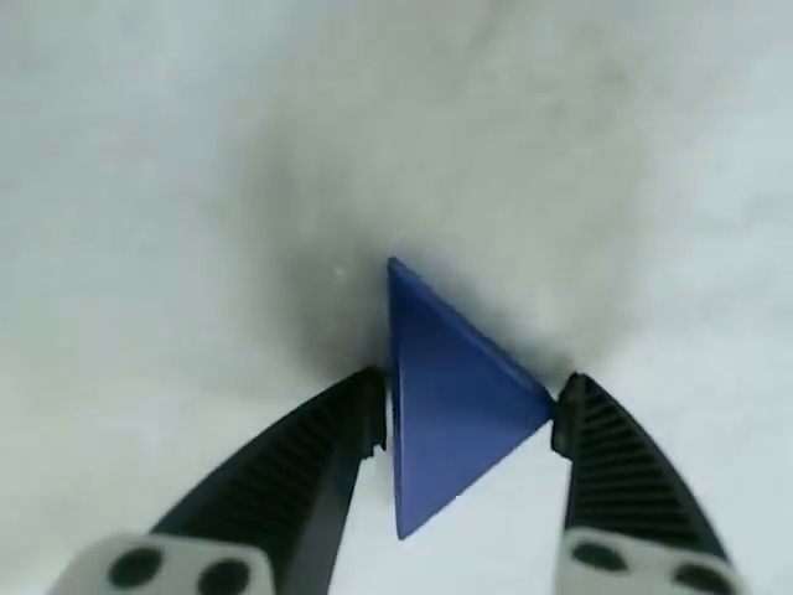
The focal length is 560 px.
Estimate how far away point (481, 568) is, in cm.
14.5
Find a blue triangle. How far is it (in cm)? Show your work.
Position in the image: (466, 403)
Edges: (393, 398), (547, 393)
Apparent size = √((547 - 393)² + (398 - 393)²) = 154 px
Real size ≈ 3.2 cm
Depth = focal length · real size / apparent size = 560 · 3.2 / 154 = 11.6 cm
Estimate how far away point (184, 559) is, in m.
0.073
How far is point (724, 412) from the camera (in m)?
0.131
